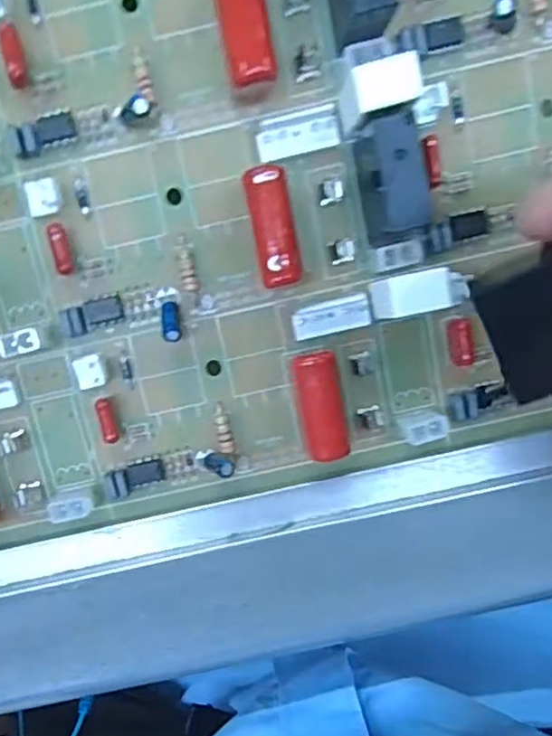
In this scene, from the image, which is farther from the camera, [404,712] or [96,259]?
[404,712]

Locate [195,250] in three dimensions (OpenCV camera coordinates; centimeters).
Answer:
(-2.1, -2.9, 17.7)

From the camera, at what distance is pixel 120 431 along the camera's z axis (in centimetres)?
17.9

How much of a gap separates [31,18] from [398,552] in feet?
0.528

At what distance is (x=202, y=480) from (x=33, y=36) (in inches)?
4.58

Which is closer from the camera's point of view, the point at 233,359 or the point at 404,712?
the point at 233,359

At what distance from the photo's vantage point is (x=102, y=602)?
170 millimetres

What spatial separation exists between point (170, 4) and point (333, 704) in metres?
0.212

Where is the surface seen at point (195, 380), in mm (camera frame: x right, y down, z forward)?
(-22, 4, 180)

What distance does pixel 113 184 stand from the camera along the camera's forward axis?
175 millimetres

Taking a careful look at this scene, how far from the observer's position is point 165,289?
177mm

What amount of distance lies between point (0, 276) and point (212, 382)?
0.061m

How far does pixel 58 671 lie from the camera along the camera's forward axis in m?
0.171

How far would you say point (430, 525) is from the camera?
17.7 centimetres

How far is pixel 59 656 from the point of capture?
0.171 metres

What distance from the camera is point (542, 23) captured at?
17.8 cm

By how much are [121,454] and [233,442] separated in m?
0.031

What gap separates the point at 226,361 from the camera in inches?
7.08

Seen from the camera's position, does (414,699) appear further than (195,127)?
Yes

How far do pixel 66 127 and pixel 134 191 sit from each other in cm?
2.1

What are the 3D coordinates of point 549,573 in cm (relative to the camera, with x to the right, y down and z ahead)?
(7.3, 5.6, 17.7)
